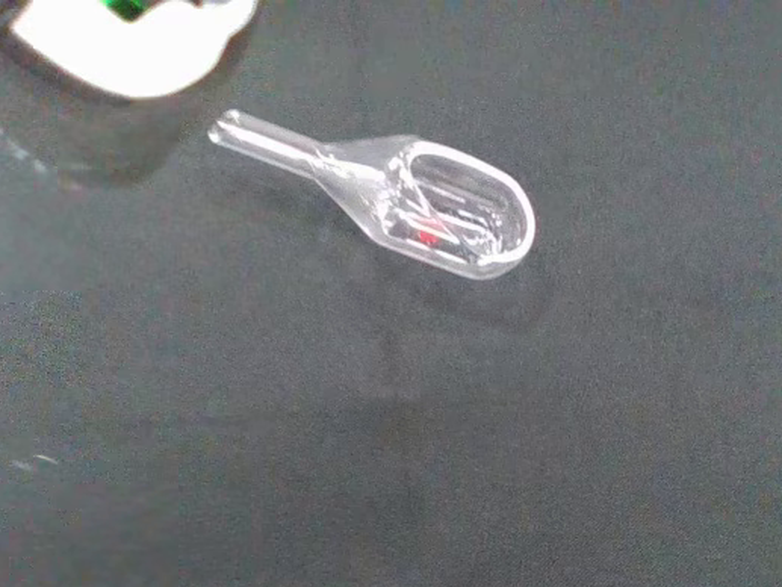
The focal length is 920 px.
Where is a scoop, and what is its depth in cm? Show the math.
Position in the image: (427, 200)
Opposite edges: (216, 121), (532, 241)
Apparent size = sqrt((532 - 216)^2 + (241 - 121)^2) = 338 px
True size ≈ 11.6 cm
Depth = focal length * true size / apparent size = 920 * 11.6 / 338 = 31.6 cm
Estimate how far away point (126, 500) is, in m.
0.260
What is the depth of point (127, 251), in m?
0.294
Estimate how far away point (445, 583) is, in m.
0.265
